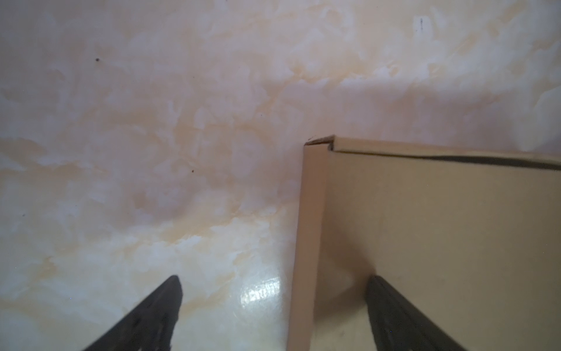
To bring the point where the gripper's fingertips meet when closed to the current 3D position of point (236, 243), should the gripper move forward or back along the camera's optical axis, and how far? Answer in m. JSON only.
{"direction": "forward", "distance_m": 0.042}

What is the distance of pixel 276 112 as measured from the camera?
0.421ft

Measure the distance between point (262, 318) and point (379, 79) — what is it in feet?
0.578

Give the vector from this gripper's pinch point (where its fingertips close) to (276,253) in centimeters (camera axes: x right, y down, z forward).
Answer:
(0.3, 0.1, 4.5)

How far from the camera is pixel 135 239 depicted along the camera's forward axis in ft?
0.430

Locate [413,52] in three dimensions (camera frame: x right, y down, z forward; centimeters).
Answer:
(9.3, -7.5, 13.0)

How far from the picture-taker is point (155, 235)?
0.432 ft

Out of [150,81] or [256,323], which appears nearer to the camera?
[150,81]

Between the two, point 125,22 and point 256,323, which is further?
point 256,323

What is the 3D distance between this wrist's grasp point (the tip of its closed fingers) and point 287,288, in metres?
0.057

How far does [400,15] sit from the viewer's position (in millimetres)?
127

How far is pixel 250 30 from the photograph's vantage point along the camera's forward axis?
0.122 meters

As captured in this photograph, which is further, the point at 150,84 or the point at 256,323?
the point at 256,323

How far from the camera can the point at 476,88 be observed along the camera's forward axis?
136 millimetres

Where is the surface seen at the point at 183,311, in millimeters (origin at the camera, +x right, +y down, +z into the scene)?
(-63, 90, 139)

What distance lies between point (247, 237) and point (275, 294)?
4.5 centimetres

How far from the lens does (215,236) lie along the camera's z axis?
13.5 cm

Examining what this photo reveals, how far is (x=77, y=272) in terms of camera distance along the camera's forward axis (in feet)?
0.429

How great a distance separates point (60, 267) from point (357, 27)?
0.797 ft

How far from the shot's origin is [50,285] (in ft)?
0.429

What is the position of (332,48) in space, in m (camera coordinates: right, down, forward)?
(0.038, -0.076, 0.126)

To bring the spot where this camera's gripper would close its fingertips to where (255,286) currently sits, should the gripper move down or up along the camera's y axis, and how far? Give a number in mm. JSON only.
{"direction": "down", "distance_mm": 24}

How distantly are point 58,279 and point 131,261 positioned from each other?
48 mm

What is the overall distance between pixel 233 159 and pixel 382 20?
5.01 inches

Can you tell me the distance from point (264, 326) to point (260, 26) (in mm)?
192
